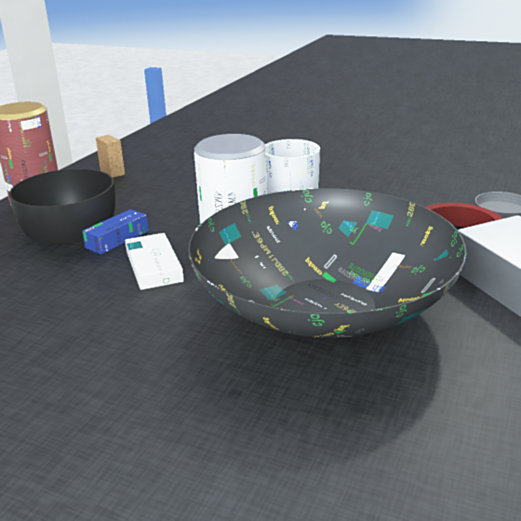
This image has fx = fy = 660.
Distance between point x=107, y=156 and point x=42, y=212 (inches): 8 in
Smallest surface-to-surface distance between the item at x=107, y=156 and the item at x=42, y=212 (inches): 4 in
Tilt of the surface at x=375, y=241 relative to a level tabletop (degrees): 38 degrees
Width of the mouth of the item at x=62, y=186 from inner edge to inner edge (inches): 4 in
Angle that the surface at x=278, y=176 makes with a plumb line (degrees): 2 degrees
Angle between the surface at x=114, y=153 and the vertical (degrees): 0 degrees
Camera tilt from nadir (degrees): 62 degrees
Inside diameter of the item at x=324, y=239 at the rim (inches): 9 in
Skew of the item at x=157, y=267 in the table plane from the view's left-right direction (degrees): 71 degrees
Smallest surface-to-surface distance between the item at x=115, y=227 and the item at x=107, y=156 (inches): 7 in
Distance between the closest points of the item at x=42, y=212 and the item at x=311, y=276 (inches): 7 in
